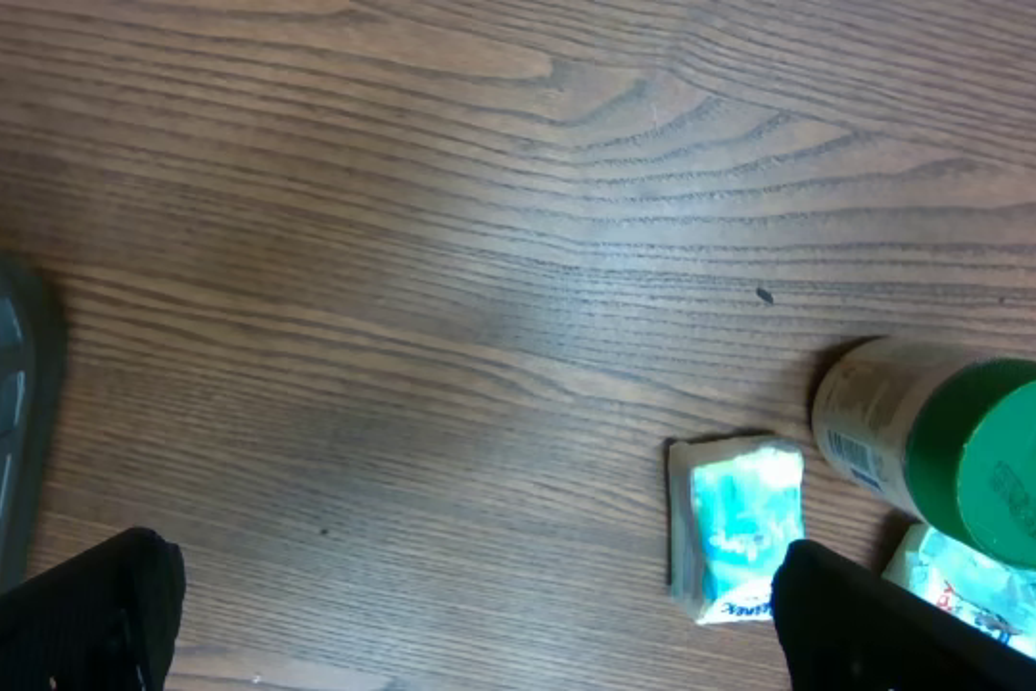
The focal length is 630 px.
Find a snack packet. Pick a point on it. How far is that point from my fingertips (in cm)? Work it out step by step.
Where the fingertips would meet: pixel (467, 568), depth: about 9.5 cm
Snack packet: pixel (733, 476), depth: about 24.9 cm
Ahead = object depth - fingertip depth = 24.9 - 9.5 = 15.4 cm
Right of the fingertips: about 10.5 cm
Down from the fingertips: about 1.8 cm
Total distance = sqrt(ahead^2 + right^2 + down^2) = sqrt(15.4^2 + 10.5^2 + 1.8^2) = 18.7 cm
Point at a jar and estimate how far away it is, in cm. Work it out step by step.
Position in the image: (946, 421)
Edges: (940, 529), (975, 350)
Size in pixels = sqrt((975 - 940)^2 + (529 - 350)^2) = 182 px
True size: about 6.3 cm
Depth = focal length * true size / size in pixels = 630 * 6.3 / 182 = 21.8 cm
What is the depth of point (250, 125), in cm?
25.2
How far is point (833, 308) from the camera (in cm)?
27.0
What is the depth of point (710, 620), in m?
0.259
